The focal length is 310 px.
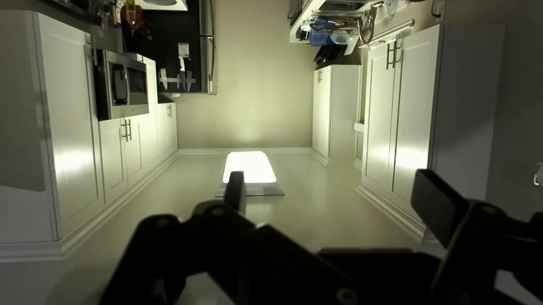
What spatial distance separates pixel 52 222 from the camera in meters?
1.38

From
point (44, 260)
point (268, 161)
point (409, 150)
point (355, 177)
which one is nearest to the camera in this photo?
point (44, 260)

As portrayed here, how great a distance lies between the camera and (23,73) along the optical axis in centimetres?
127.9

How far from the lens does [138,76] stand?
7.863ft

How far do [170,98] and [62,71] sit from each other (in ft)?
7.42

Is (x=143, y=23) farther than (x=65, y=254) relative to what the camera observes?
Yes

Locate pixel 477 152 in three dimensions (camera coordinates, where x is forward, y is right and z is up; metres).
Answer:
(1.592, 1.042, 0.005)

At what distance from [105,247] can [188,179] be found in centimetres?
122.6

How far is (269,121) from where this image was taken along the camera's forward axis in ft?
13.14

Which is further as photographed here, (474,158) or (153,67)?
(153,67)

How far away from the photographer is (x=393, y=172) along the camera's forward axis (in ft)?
6.46

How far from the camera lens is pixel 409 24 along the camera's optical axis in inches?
90.79

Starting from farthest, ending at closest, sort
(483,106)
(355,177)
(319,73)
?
1. (319,73)
2. (355,177)
3. (483,106)

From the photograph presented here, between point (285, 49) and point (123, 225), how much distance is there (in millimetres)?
2896

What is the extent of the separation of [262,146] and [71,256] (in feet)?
9.19

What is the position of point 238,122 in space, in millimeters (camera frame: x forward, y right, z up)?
(3946, -441, 395)

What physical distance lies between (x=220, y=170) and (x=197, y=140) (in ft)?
3.44

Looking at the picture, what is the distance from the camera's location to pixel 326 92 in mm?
3505

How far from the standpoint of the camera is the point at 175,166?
10.439ft

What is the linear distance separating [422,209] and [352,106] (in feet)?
11.21

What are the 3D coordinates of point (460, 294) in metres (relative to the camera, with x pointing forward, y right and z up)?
(0.070, 0.042, -0.032)

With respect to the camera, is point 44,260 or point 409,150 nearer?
point 44,260

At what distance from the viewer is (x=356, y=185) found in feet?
8.59
